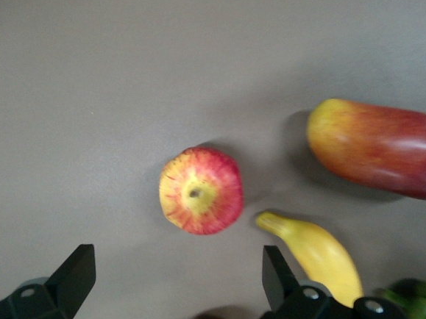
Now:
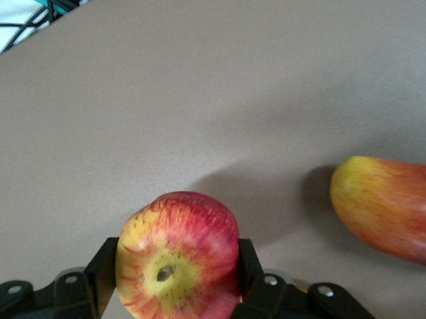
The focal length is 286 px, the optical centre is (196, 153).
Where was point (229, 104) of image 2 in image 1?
[222, 53]
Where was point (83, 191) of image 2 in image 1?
[85, 130]
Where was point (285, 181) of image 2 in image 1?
[269, 123]
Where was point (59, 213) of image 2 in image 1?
[62, 150]
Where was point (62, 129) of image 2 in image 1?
[64, 72]
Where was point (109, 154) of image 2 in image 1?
[110, 96]
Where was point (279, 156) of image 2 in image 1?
[264, 100]
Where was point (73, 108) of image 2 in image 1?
[76, 52]
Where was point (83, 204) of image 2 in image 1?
[85, 142]
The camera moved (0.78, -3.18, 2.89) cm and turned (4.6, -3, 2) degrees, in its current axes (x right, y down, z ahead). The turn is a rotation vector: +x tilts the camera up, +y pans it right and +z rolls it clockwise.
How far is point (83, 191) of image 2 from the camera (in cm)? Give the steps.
Same point in image 1: (85, 130)
Lens distortion: small
Without the rotation = (85, 130) rotated by (-4.6, 3, -2) degrees = (102, 157)
Shift in y = 157 - 191 = -34 px
Pixels from centre = 157 - 153 = 4 px
Depth = (focal length · move down - pixels from centre · move ahead) / shift = (286 · (-3.18) - 4 · 2.89) / (-34) = (-909.48 - 11.56) / (-34) = -921.04 / (-34) = 27.1 cm
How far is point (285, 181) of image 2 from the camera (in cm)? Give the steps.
Same point in image 1: (269, 123)
Lens distortion: small
Without the rotation = (269, 123) rotated by (-4.6, 3, -2) degrees = (284, 143)
Shift in y = 143 - 181 = -38 px
Pixels from centre = 143 - 153 = -10 px
Depth = (focal length · move down - pixels from centre · move ahead) / shift = (286 · (-3.18) - (-10) · 2.89) / (-38) = (-909.48 - (-28.9)) / (-38) = -880.58 / (-38) = 23.2 cm
